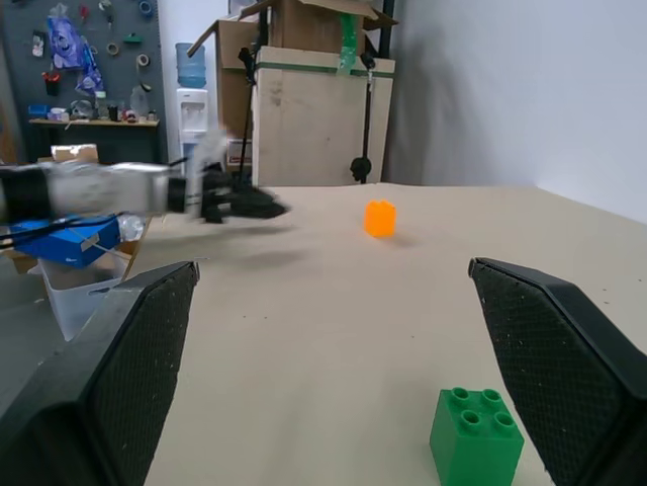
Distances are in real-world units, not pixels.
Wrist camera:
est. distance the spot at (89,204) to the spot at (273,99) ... 75 cm
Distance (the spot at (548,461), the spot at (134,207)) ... 44 cm
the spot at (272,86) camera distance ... 105 cm
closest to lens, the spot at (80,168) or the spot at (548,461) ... the spot at (548,461)
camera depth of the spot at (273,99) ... 106 cm
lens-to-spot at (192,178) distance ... 44 cm
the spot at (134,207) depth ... 43 cm
